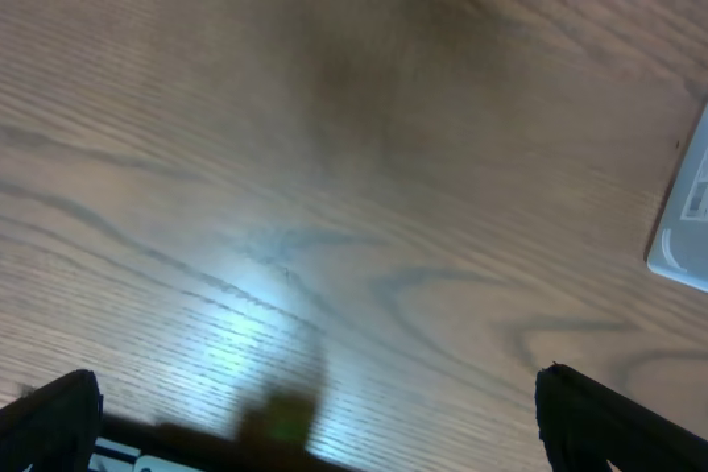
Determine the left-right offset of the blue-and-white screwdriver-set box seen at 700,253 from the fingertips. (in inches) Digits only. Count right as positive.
9.7
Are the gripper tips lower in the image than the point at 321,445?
no
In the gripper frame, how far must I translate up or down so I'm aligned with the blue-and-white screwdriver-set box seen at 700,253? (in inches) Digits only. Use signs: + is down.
2.5
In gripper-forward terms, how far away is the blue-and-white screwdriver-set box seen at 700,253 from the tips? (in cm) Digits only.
17.9
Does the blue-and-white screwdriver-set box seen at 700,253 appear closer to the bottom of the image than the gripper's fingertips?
no
